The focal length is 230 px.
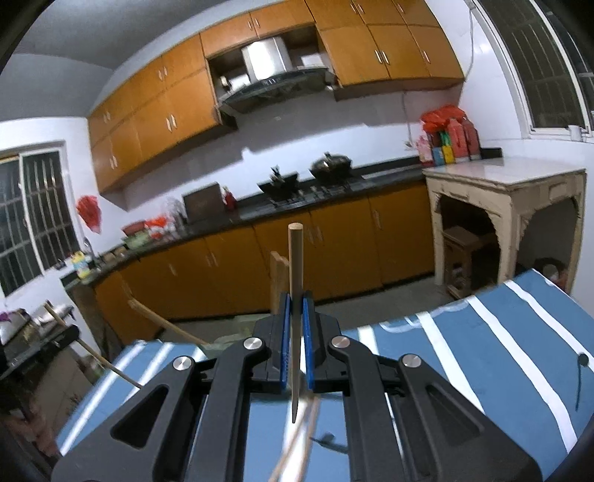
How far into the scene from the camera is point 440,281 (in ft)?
4.453

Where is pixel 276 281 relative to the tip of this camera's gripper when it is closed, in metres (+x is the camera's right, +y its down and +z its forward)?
(-0.022, 0.006, 0.106)

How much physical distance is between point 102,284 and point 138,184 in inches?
52.04

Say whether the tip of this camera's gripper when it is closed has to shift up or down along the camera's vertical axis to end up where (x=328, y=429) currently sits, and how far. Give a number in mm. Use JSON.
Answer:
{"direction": "down", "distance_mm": 237}

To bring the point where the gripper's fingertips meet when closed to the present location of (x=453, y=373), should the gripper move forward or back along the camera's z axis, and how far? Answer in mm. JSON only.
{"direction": "forward", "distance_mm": 126}

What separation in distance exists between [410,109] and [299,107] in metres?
0.981

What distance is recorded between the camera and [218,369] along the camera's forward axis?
6.3cm

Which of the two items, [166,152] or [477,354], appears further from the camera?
[166,152]

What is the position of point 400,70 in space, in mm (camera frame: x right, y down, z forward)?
(761, -1245, 1201)

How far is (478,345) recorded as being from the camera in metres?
0.279

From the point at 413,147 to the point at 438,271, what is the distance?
3.576ft

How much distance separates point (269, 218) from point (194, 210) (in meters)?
0.988

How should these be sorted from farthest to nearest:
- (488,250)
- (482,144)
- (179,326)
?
1. (179,326)
2. (482,144)
3. (488,250)

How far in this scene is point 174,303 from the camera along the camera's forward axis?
69.45 inches

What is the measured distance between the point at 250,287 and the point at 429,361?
1.443 m

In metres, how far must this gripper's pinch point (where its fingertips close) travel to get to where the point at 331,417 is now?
0.271

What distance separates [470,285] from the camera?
3.218 ft

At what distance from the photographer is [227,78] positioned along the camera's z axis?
5.358 feet

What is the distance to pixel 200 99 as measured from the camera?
1.400 m

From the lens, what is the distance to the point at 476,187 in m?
0.698

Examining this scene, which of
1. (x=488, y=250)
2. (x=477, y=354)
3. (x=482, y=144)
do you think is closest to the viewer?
(x=477, y=354)

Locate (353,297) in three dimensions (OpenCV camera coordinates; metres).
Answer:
(0.416, 0.417, 1.598)

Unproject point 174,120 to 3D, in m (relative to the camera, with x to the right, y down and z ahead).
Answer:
(-0.980, -0.967, 1.464)

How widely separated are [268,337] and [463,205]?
5.415ft

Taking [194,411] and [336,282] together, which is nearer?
[194,411]

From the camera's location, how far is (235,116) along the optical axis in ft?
5.719

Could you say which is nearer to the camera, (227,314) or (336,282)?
(336,282)
